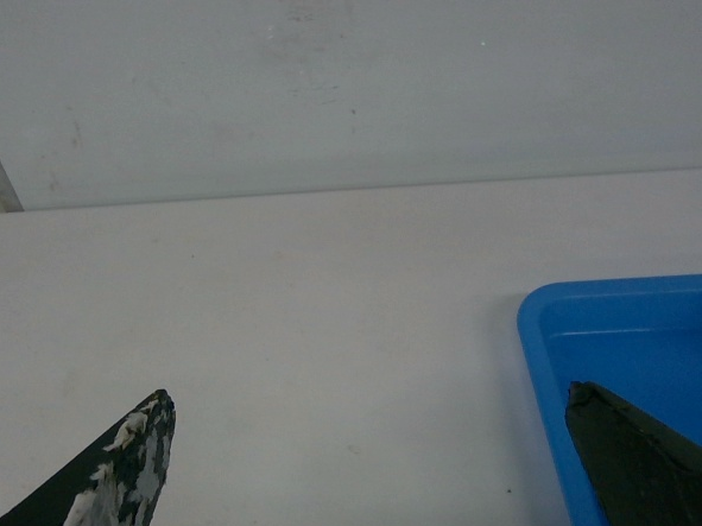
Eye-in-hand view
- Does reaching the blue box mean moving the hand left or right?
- Right
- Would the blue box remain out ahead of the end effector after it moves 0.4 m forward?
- Nope
